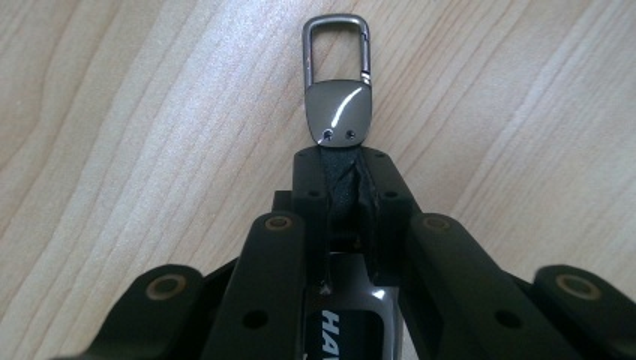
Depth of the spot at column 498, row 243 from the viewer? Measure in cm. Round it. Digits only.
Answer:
12
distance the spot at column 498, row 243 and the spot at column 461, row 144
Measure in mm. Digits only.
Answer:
40
